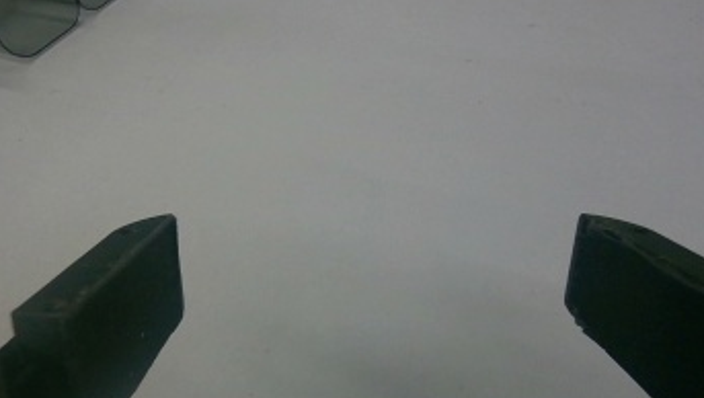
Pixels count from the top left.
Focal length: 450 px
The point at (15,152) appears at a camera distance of 219 millimeters.
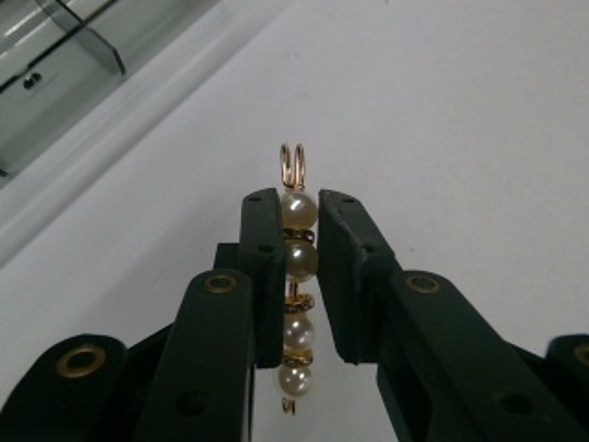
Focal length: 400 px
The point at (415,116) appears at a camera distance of 178 millimeters.
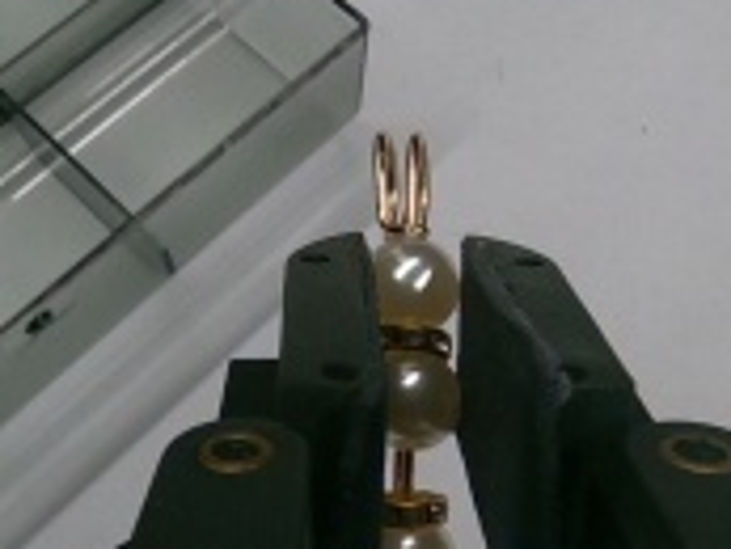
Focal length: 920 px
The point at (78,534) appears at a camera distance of 195 millimeters.
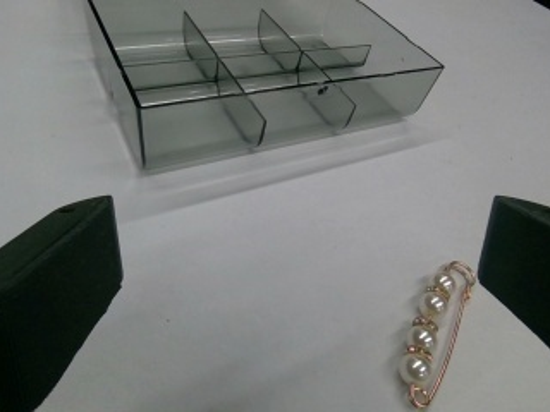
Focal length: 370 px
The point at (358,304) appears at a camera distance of 162 millimeters.
